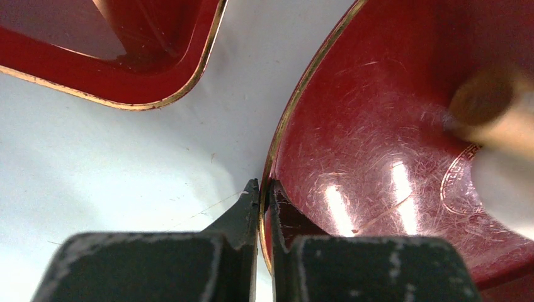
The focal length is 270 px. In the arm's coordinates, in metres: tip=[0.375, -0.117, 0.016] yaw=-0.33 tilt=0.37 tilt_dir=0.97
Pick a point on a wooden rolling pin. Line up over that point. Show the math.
Wooden rolling pin: pixel (492, 104)
Spot straight below the gripper: (265, 179)
Gap right in the picture ≈ 0.108 m
Gap up in the picture ≈ 0.046 m
Picture right, in the arm's axes = (cos(yaw), sin(yaw)) = (cos(-0.33), sin(-0.33)) = (0.946, -0.324)
Picture up, in the arm's axes = (-sin(yaw), cos(yaw)) = (0.324, 0.946)
Move = gap right * picture right + gap up * picture up = 0.108 * (0.946, -0.324) + 0.046 * (0.324, 0.946) = (0.117, 0.009) m
Goal = tip + move = (0.375, -0.117) + (0.117, 0.009) = (0.492, -0.108) m
Distance to move = sqrt(0.117^2 + 0.009^2) = 0.117 m
Lined up already (within 0.02 m)? 0.117 >= 0.02, so no
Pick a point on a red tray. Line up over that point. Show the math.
Red tray: pixel (117, 51)
Spot straight below the gripper: (265, 179)
Gap right in the picture ≈ -0.061 m
Gap up in the picture ≈ 0.072 m
Picture right, in the arm's axes = (cos(yaw), sin(yaw)) = (cos(-0.33), sin(-0.33)) = (0.946, -0.324)
Picture up, in the arm's axes = (-sin(yaw), cos(yaw)) = (0.324, 0.946)
Move = gap right * picture right + gap up * picture up = -0.061 * (0.946, -0.324) + 0.072 * (0.324, 0.946) = (-0.034, 0.088) m
Goal = tip + move = (0.375, -0.117) + (-0.034, 0.088) = (0.341, -0.029) m
Distance to move = sqrt((-0.034)^2 + 0.088^2) = 0.094 m
Lined up already (within 0.02 m)? 0.094 >= 0.02, so no
